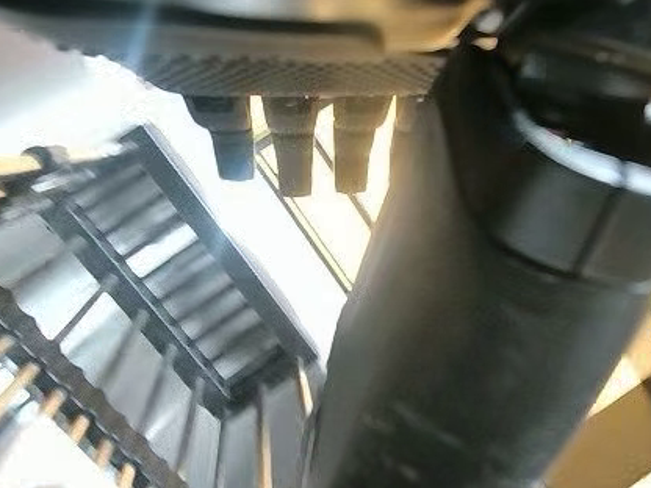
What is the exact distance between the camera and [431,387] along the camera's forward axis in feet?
0.207

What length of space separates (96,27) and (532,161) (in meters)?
0.055

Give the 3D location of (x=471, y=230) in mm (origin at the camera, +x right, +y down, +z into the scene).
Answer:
(16, -1, 52)

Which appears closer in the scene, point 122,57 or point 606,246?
point 606,246

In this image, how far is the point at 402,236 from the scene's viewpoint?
0.061m

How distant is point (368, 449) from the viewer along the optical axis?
7.3 centimetres

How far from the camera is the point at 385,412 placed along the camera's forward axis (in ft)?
0.225

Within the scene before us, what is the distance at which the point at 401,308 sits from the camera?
62mm

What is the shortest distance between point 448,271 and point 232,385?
1.100 feet

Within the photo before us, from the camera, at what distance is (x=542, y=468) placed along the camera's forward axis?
6.7cm

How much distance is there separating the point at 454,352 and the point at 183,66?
5.7 cm

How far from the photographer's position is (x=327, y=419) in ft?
0.270

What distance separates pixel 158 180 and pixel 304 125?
0.241 metres

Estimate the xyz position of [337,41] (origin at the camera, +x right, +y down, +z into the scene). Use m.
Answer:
(0.001, -0.026, 0.059)

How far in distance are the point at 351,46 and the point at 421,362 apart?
42 millimetres

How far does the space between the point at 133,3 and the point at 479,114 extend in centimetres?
4.2

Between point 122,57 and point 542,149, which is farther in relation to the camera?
point 122,57

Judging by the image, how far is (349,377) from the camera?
7.4cm

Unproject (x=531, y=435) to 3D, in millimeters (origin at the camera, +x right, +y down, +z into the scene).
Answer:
(27, 25, 63)

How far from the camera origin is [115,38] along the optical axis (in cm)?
6.3
